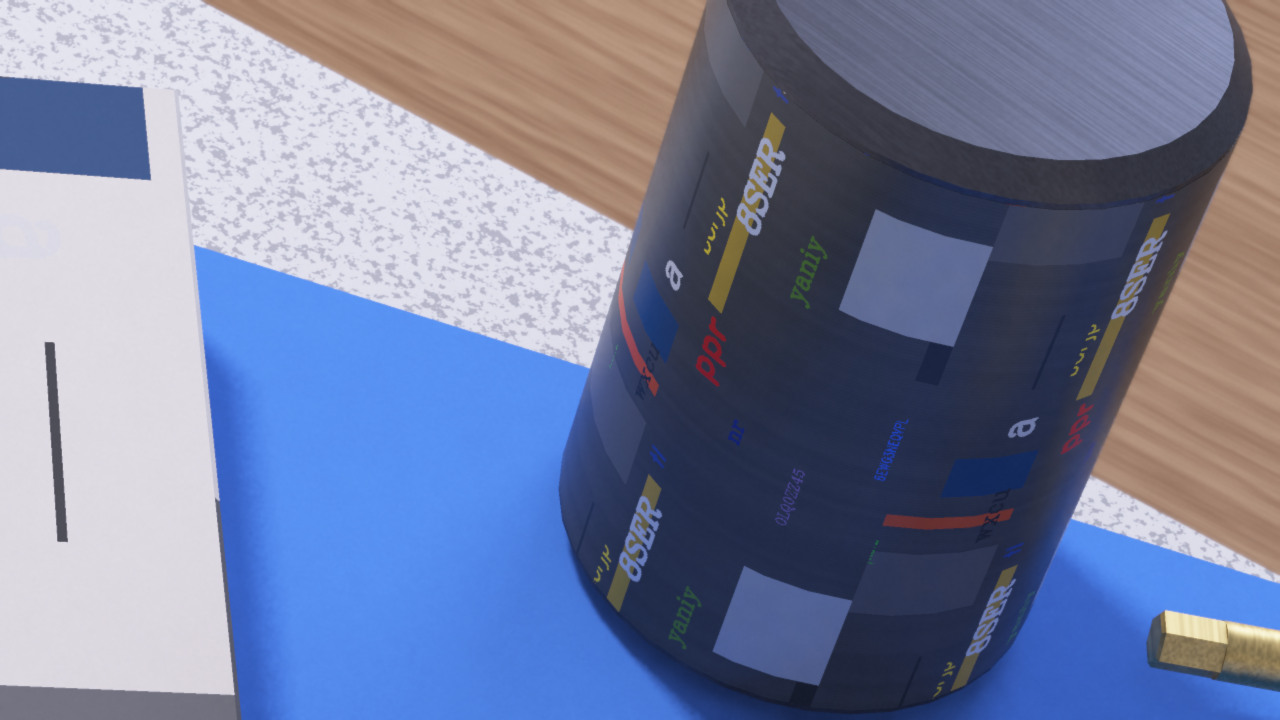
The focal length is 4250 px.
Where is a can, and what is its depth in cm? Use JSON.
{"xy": [887, 326], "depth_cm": 56.3}
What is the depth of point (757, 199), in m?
0.564
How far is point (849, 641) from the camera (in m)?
0.605
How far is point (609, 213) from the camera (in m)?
1.780
